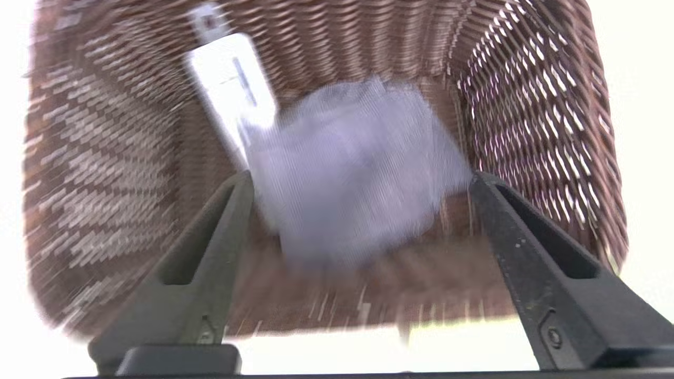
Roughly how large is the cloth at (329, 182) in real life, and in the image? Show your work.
True size ~ 16.5 cm
Opposite edges: (263, 219), (440, 122)
Apparent size = sqrt((440 - 263)**2 + (219 - 122)**2) = 202 px
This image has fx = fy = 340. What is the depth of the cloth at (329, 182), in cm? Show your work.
Depth = focal length * true size / apparent size = 340 * 16.5 / 202 = 27.8 cm
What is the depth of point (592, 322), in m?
0.066
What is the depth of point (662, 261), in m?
0.257
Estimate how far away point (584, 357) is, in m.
0.068
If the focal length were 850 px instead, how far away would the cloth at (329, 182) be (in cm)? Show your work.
Depth = focal length * true size / apparent size = 850 * 16.5 / 202 = 69.4 cm
